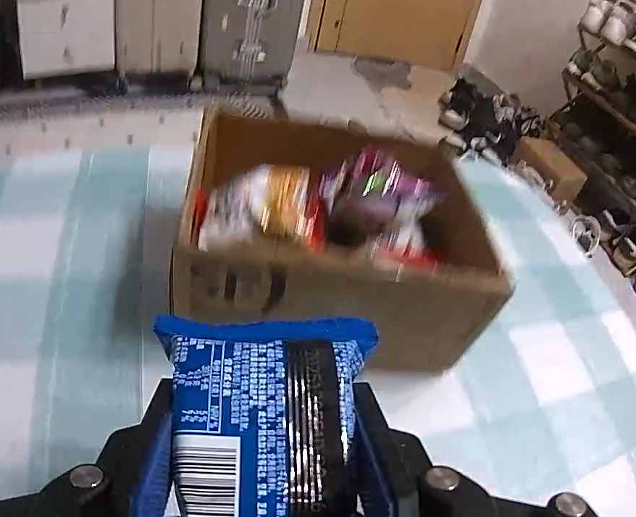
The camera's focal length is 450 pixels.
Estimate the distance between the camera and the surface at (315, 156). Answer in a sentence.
I'd estimate 43.5 centimeters.

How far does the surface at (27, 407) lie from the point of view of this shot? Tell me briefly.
Roughly 26.2 centimeters from the viewpoint.

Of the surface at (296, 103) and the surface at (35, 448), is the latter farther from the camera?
Nope

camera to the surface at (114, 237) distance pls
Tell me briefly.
Somewhere near 40.3 centimeters.

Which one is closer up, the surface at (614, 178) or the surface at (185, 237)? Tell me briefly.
the surface at (185, 237)

